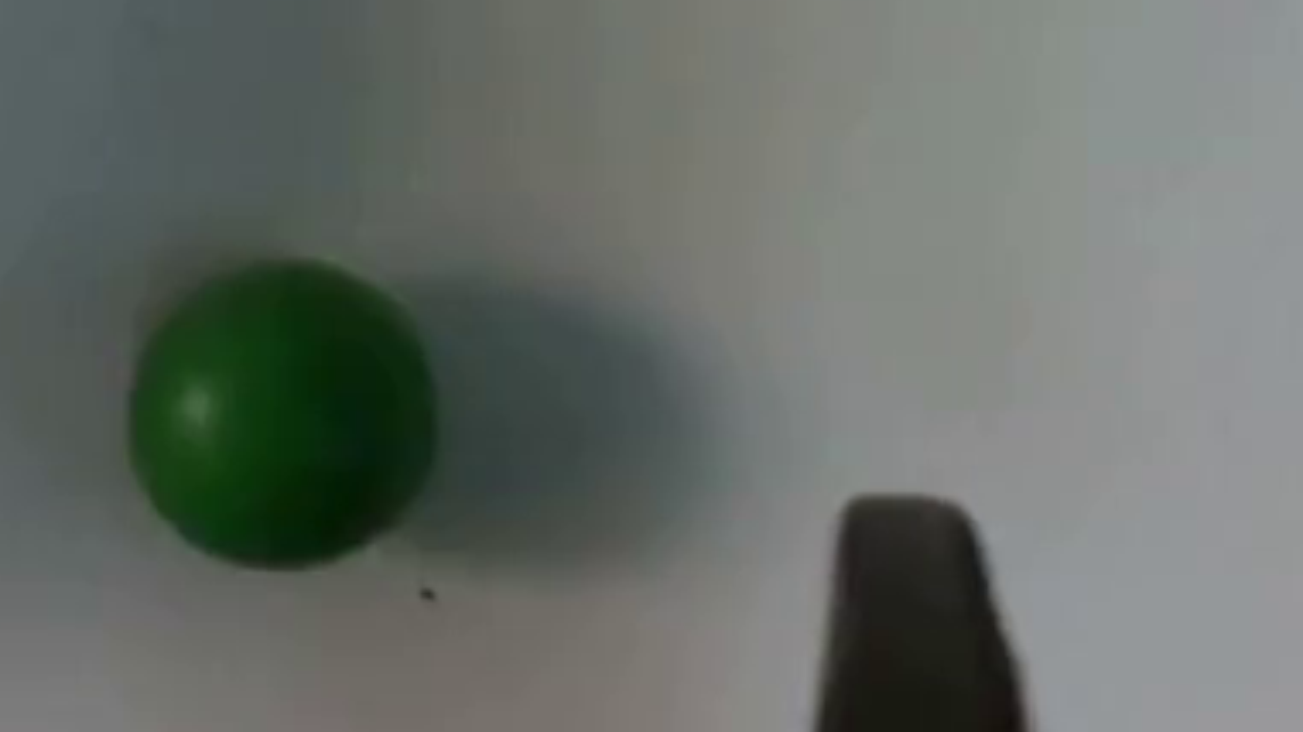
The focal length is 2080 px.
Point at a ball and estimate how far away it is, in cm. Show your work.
Location: (282, 412)
Edges: (128, 415), (439, 415)
Apparent size = 439 - 128 = 311 px
Actual size ≈ 4.3 cm
Distance = focal length · actual size / apparent size = 2080 · 4.3 / 311 = 28.8 cm
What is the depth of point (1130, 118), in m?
0.321
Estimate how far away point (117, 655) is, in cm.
32.1
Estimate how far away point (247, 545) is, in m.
0.286
